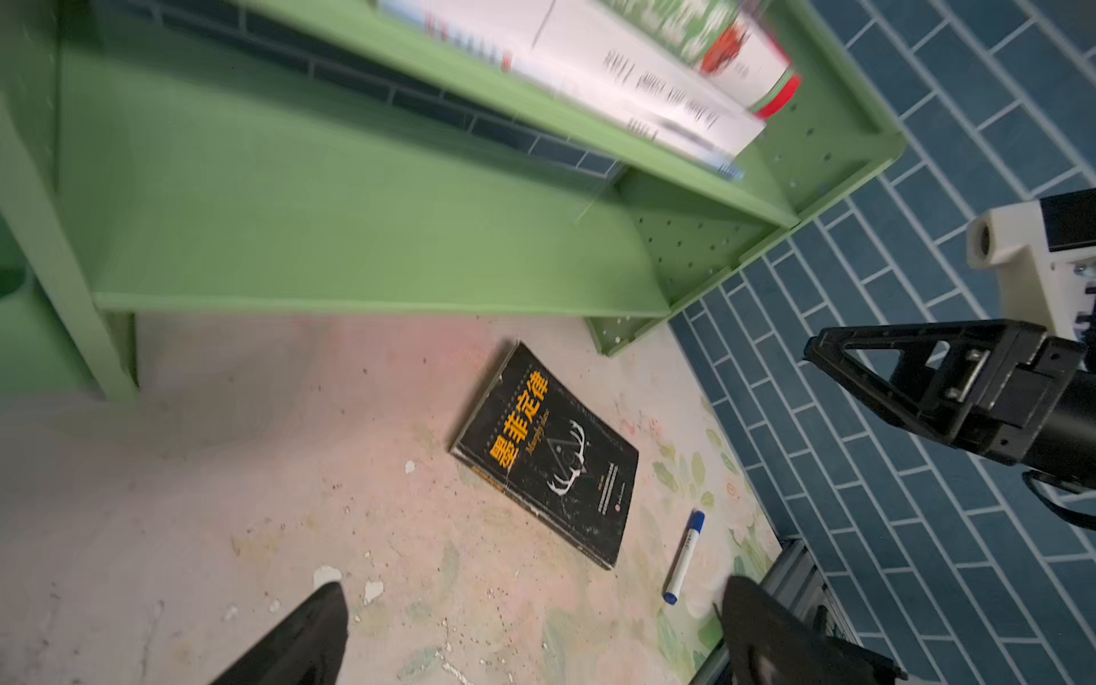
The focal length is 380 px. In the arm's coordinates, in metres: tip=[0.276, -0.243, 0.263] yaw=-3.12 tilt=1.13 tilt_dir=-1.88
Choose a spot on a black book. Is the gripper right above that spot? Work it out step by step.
Black book: pixel (534, 440)
Spot straight below the gripper: (325, 622)
Gap right in the picture ≈ 0.171 m
Gap up in the picture ≈ 0.161 m
Picture right, in the arm's axes = (cos(yaw), sin(yaw)) = (cos(-3.12), sin(-3.12)) = (-1.000, -0.022)
Picture up, in the arm's axes = (-sin(yaw), cos(yaw)) = (0.022, -1.000)
Move = gap right × picture right + gap up × picture up = 0.171 × (-1.000, -0.022) + 0.161 × (0.022, -1.000) = (-0.167, -0.165) m
Goal = tip + move = (0.276, -0.243) + (-0.167, -0.165) = (0.109, -0.408) m
Distance to move = √((-0.167)² + (-0.165)²) = 0.235 m
Lined up (within 0.02 m)? 0.235 ≥ 0.02, so no
